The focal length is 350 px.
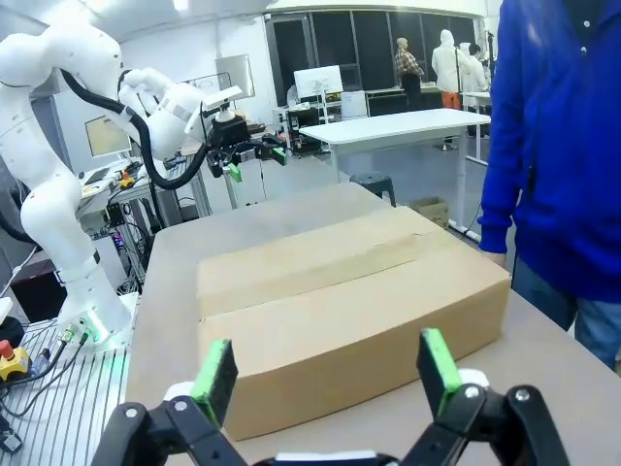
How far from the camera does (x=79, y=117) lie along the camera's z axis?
10.832ft

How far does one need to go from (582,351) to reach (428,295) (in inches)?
9.66

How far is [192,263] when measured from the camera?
2.097 feet

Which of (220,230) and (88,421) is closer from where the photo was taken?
(88,421)

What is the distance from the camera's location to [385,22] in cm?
437.0

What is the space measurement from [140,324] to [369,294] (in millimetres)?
371

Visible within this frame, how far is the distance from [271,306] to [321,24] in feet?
16.434

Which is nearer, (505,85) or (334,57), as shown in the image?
(505,85)

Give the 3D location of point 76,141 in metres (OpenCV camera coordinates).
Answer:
(-2.803, -1.197, 3.405)

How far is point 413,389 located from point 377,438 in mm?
72

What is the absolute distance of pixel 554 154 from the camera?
1.373ft

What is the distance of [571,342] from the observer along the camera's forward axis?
35.8cm

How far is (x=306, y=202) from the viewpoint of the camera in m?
0.804

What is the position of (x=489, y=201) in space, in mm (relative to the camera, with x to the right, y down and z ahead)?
(328, -75, 589)

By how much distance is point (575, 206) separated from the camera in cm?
40.7

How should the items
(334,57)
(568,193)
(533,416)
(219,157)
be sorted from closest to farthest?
(533,416) → (568,193) → (219,157) → (334,57)

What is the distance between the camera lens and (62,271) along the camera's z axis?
514mm

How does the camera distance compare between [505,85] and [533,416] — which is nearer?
[533,416]

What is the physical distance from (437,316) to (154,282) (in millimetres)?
496

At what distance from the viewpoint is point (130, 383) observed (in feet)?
1.312

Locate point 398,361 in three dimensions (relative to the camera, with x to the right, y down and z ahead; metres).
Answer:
(0.088, 0.121, 0.336)

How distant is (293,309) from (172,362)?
0.211 meters

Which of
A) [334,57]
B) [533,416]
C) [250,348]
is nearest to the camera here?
[533,416]
